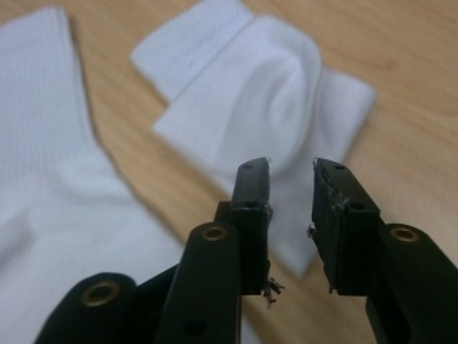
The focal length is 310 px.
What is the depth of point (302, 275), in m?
0.13
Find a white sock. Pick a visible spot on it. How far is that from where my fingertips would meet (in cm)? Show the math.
Where the fingertips would meet: pixel (284, 189), depth ≈ 11.2 cm
White sock: pixel (261, 103), depth ≈ 14.1 cm
Ahead = object depth - fingertip depth = 14.1 - 11.2 = 2.9 cm
Right of the fingertips ≈ -0.8 cm
Down from the fingertips ≈ -3.7 cm
Distance = √(ahead² + right² + down²) = √(2.9² + (-0.8)² + (-3.7)²) = 4.8 cm
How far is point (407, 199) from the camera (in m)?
0.14
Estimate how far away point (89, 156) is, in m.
0.15
